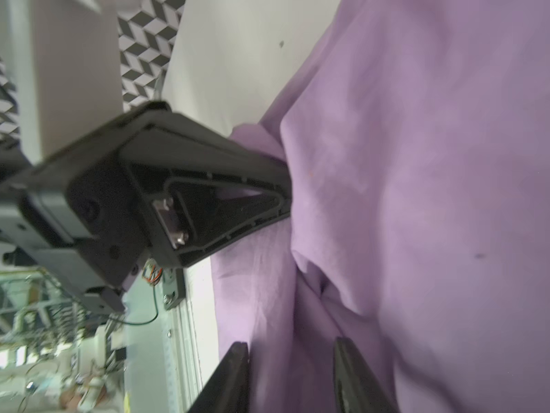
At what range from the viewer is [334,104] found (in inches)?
3.28

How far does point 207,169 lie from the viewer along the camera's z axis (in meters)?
0.098

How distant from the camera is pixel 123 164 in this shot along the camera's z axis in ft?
0.284

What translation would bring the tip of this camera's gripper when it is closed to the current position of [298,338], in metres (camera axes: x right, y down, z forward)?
(0.009, 0.004, 0.012)

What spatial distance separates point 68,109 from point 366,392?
0.430 feet

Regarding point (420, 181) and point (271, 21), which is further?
point (271, 21)

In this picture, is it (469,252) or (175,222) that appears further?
(175,222)

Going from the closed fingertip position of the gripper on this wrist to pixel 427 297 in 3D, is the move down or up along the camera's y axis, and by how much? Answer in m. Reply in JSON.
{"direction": "up", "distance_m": 0.023}

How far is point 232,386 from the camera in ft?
0.221

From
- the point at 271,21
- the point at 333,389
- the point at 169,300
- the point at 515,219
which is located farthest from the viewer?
the point at 169,300

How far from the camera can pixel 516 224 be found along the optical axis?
0.068 m

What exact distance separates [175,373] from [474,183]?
396mm

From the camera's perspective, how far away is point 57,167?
7.4cm

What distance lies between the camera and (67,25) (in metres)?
0.077

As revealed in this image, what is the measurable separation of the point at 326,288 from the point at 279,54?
0.155 metres

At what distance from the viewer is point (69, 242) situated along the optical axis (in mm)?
77

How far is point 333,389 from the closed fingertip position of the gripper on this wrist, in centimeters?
3.1

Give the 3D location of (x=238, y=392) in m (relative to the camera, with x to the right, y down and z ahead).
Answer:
(-0.012, 0.056, 0.072)

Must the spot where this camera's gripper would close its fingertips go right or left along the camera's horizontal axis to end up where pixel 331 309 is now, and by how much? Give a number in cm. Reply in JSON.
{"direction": "right", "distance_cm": 2.4}

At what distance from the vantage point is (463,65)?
2.75 inches

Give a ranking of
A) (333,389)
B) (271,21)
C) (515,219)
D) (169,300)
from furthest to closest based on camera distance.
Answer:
1. (169,300)
2. (271,21)
3. (333,389)
4. (515,219)

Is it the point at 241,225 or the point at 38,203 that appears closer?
the point at 38,203

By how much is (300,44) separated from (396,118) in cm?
10.6

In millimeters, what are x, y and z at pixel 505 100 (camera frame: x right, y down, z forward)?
(62, -27, 65)

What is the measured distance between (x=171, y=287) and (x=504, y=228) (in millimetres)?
349

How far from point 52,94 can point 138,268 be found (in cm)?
6.9

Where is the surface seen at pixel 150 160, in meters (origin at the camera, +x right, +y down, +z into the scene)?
(-0.049, -0.017, 0.089)
